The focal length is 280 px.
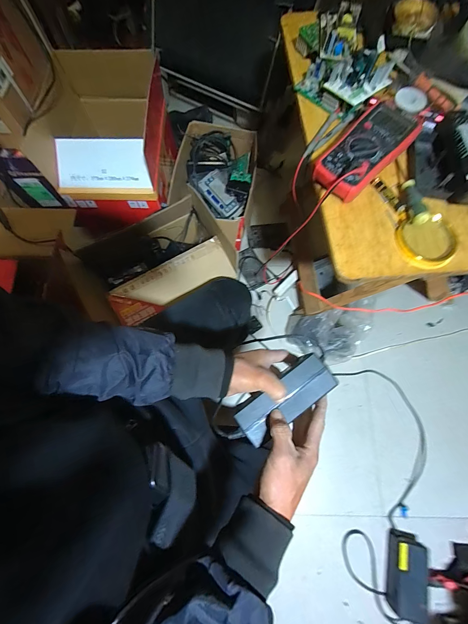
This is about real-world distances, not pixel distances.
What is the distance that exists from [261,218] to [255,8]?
0.579 metres

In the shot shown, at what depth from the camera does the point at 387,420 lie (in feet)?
2.818

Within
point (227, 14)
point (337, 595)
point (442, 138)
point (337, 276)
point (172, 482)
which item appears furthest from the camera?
point (227, 14)

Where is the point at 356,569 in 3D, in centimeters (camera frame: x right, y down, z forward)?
(33.2, 69.8, 76.1)

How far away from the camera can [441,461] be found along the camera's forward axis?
2.747ft

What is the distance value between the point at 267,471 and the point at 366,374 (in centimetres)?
69.3

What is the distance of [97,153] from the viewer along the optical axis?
30.96 inches

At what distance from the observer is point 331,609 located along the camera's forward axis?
0.745m

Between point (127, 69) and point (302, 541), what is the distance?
145.0cm

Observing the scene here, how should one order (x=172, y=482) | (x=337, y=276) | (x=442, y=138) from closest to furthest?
(x=172, y=482) → (x=337, y=276) → (x=442, y=138)

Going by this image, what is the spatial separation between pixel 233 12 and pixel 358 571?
1.617 metres

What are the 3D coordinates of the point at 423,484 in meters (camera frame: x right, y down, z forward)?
(0.550, 0.501, 0.814)

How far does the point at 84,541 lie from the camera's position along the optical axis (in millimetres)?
215

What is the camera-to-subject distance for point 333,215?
1.537 feet

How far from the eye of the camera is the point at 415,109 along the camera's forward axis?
479 millimetres

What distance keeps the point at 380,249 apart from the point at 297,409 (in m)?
0.283

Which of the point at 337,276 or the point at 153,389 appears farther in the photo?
the point at 337,276

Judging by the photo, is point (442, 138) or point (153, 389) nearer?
point (153, 389)

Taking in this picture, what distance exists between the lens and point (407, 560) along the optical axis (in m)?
0.712

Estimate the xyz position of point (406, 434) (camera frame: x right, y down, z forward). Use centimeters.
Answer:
(52.1, 36.9, 84.8)

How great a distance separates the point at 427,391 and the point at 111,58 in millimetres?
1375

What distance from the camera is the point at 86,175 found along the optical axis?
796 mm

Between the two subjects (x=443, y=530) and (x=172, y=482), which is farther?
(x=443, y=530)
